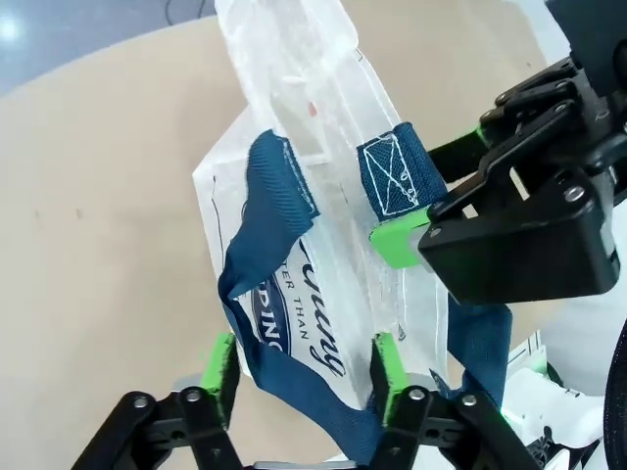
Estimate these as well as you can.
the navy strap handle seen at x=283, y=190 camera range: 13.5 centimetres
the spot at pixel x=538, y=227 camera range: 8.1 centimetres
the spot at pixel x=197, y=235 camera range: 37.5 centimetres
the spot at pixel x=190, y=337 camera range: 37.5 centimetres
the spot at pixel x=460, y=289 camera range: 11.2 centimetres
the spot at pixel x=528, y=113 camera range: 13.0 centimetres
